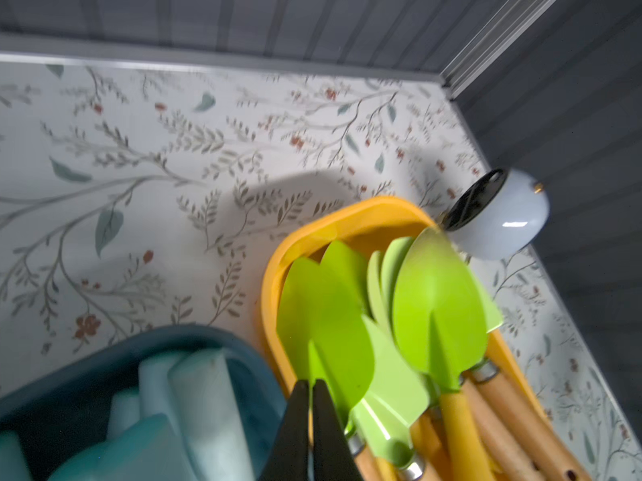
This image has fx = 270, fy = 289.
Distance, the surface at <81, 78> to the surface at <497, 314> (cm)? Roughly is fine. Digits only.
36

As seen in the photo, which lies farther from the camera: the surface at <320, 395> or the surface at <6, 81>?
surface at <6, 81>

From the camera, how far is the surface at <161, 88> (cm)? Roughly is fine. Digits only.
23

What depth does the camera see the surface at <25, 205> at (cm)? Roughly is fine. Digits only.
16

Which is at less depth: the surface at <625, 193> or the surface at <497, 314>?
surface at <497, 314>

